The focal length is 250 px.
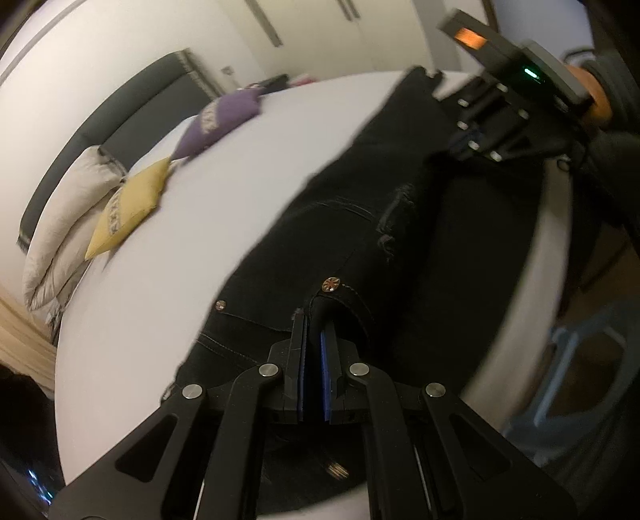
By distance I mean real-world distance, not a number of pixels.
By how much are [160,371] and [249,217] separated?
0.323 m

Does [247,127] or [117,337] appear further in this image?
[247,127]

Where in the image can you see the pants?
(359,224)

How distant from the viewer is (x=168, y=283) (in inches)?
17.83

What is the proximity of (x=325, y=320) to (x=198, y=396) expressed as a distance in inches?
2.30

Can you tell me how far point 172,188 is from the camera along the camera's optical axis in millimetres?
807

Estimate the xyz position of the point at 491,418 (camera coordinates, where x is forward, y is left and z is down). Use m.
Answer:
(0.121, -0.131, 0.115)

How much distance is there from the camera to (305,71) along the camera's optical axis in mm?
1536

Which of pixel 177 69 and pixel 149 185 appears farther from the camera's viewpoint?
pixel 177 69

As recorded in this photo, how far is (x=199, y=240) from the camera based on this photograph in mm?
484

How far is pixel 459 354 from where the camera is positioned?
123 mm

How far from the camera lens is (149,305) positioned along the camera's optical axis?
0.444m

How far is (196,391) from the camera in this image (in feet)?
0.203

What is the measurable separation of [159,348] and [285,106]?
2.868 ft

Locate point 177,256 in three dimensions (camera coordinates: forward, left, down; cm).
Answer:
(49.3, 30.2, -1.4)

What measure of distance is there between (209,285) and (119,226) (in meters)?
0.648

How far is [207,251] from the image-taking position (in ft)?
1.470

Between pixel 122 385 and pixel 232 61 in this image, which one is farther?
pixel 232 61
